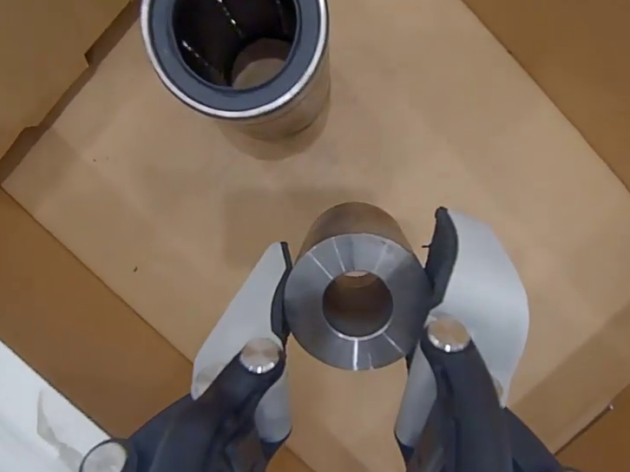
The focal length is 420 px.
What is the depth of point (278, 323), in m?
0.102
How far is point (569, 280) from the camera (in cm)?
18.7
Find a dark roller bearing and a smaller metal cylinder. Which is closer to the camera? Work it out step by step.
Dark roller bearing: pixel (235, 28), depth ~ 14.8 cm
Smaller metal cylinder: pixel (358, 289), depth ~ 11.4 cm
Depths: 11.4 < 14.8
Closer to the camera: smaller metal cylinder
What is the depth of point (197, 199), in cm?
18.4
